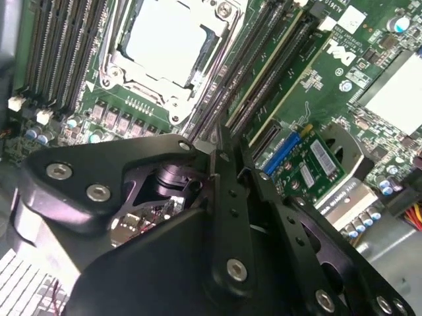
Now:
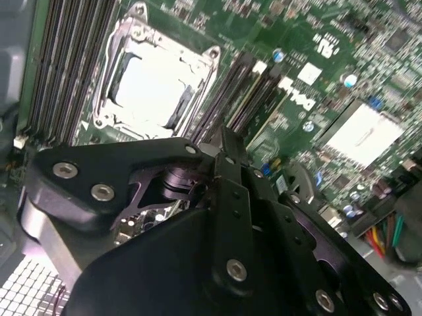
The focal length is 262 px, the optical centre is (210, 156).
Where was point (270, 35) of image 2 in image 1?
out of view
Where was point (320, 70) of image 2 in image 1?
[364, 15]
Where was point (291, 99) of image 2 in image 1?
[328, 52]
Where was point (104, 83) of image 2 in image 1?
[113, 32]
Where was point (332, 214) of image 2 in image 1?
[367, 191]
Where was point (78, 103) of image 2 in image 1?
[83, 57]
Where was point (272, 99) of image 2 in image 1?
[309, 47]
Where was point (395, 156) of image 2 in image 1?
out of view
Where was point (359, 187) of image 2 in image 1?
[397, 160]
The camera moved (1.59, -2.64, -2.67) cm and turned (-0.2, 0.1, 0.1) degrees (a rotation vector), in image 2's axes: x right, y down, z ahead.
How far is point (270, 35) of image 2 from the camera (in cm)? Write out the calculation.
Match in image 1: out of view, so can't triangulate
Depth ≈ 17.5 cm
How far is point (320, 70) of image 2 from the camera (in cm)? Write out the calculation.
Match in image 1: (364, 15)
Lens distortion: small
With the camera's turn undone = (364, 15) rotated by (0.2, -0.1, -0.1) degrees = (363, 14)
Disparity in y = 14 - 70 = -56 px
Pixels from centre = 14 - 156 = -142 px
Depth = (focal length · move down - pixels from centre · move ahead) / disparity = (262 · (-2.64) - (-142) · (-2.67)) / (-56) = (-691.68 - 379.14) / (-56) = -1070.82 / (-56) = 19.1 cm
